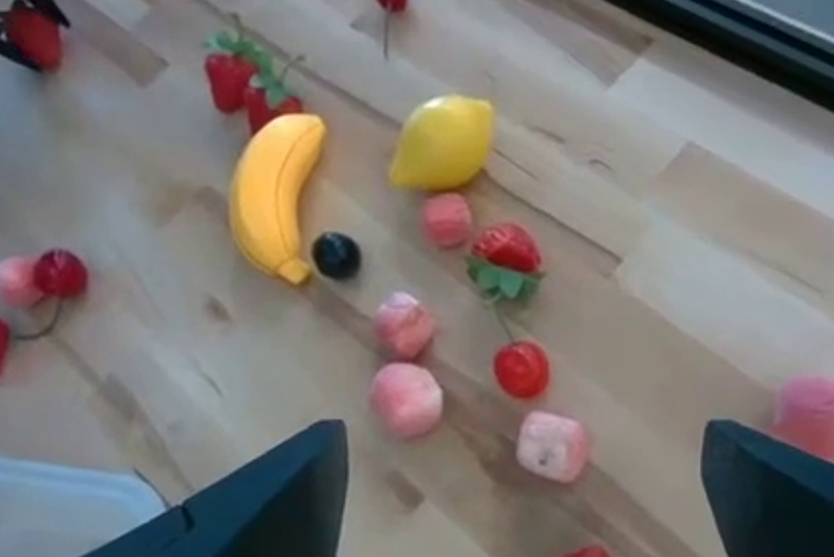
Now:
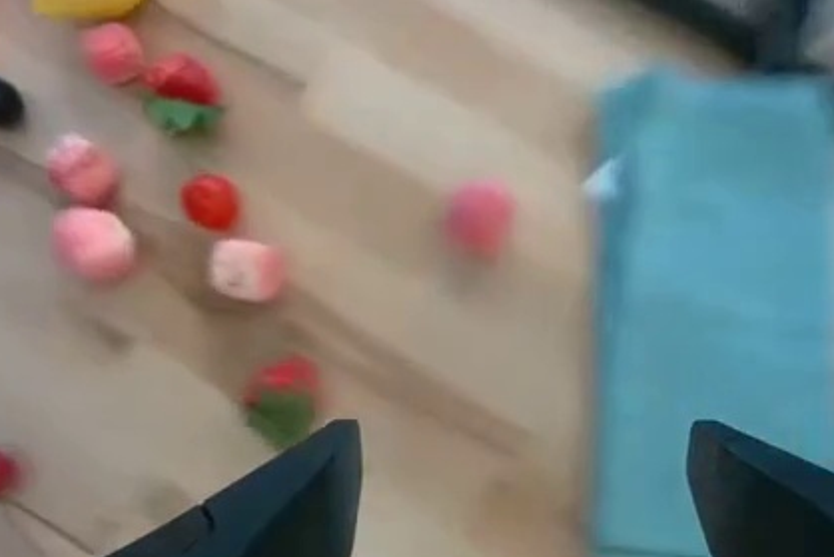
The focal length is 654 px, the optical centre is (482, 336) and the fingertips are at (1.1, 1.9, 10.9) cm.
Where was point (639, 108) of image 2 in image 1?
out of view
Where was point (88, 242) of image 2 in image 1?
[406, 399]
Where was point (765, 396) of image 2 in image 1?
out of view
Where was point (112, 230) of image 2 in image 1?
[427, 388]
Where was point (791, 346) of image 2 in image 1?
out of view
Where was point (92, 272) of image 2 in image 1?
[403, 427]
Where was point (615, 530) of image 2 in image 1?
out of view
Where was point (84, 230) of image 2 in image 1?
[404, 387]
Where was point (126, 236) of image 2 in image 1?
[437, 395]
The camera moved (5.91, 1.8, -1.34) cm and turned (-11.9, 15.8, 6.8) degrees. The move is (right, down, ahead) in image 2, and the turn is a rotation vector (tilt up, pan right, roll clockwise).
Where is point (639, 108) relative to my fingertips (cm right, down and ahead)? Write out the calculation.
In image 1: out of view, so can't triangulate
Depth ≈ 30.6 cm
Right of the camera = (x - centre x) · depth / focal length = (639 - 482) · 30.6 / 654 = 7.3 cm
Down from the camera = (y - centre y) · depth / focal length = (108 - 336) · 30.6 / 654 = -10.7 cm
From the fingertips = (right, down, depth) - fingertips = (7.3, -10.7, 30.6) - (1.1, 1.9, 10.9) = (6.2, -12.6, 19.7) cm
Between the fingers? no
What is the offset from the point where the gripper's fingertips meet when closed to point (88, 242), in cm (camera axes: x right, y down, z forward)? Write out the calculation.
In image 1: (406, 399)
Lens distortion: small
With the camera's turn undone = (406, 399) rotated by (11.9, -15.8, -6.8) degrees = (212, 282)
Shift in x = 212 - 88 = 124 px
Pixels from centre = 212 - 482 = -270 px
Depth = (focal length · move right - pixels from centre · move ahead) / shift = (654 · 5.91 - (-270) · (-1.34)) / 124 = (3865.14 - 361.8) / 124 = 3503.34 / 124 = 28.3 cm
Right of the camera ≈ -17.2 cm
Down from the camera ≈ -4.1 cm
From the fingertips = (right, down, depth) - fingertips = (-17.2, -4.1, 28.3) - (1.1, 1.9, 10.9) = (-18.3, -6.0, 17.4) cm
Between the fingers? no
